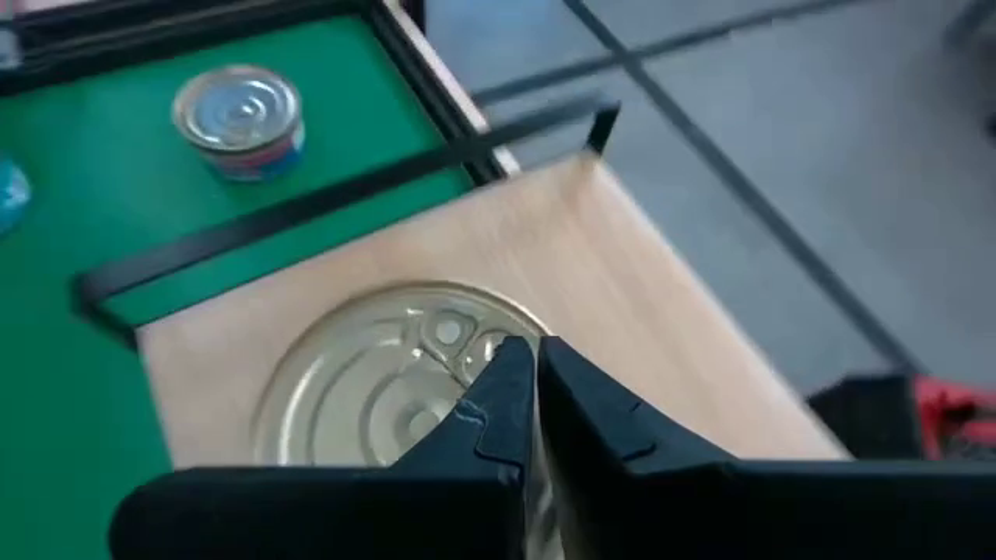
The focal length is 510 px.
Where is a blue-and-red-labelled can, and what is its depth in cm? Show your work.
Position in the image: (237, 106)
Opposite edges: (204, 73), (289, 167)
Size in pixels = sqrt((289 - 204)^2 + (167 - 73)^2) = 127 px
True size ≈ 9.2 cm
Distance = focal length * true size / size in pixels = 510 * 9.2 / 127 = 36.9 cm
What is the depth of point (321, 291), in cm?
18.6
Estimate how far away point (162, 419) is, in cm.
16.1
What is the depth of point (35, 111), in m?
0.400
